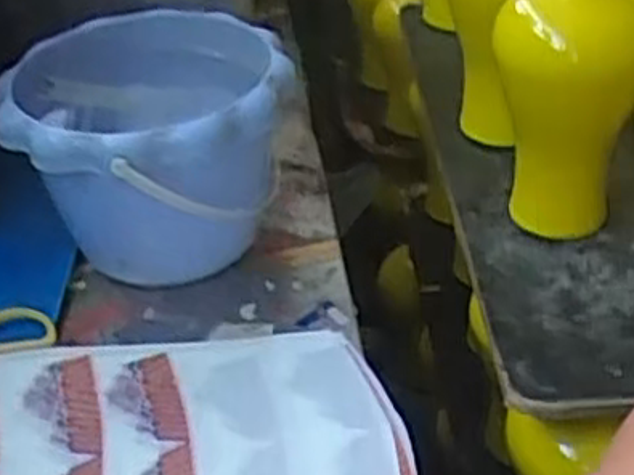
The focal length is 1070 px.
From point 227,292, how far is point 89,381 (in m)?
0.094

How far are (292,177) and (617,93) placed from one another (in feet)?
0.712

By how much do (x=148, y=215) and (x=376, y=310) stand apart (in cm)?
70.3

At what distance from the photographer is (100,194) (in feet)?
1.780

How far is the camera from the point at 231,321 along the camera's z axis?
581 millimetres

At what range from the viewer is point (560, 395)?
62.3cm

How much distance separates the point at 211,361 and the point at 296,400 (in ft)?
0.164

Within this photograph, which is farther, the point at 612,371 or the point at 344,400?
the point at 612,371

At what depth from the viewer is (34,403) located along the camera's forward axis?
534mm

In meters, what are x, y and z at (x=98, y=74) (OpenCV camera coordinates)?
(-0.129, -0.097, 0.641)

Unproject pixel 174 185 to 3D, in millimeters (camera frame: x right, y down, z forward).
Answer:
(-71, -26, 536)

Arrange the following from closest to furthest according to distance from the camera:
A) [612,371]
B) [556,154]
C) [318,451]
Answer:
[318,451] → [612,371] → [556,154]

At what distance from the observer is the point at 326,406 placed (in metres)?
0.526

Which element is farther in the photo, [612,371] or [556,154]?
[556,154]

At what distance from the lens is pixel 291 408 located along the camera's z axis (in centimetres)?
52.8

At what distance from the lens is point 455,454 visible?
41.14 inches

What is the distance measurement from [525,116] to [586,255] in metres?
0.124

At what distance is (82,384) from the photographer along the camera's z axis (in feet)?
1.781

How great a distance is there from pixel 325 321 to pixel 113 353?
11.2cm

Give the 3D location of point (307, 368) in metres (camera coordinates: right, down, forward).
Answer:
(-0.005, 0.067, 0.553)

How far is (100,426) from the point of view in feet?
1.715

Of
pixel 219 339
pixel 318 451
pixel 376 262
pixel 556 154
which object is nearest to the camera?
pixel 318 451
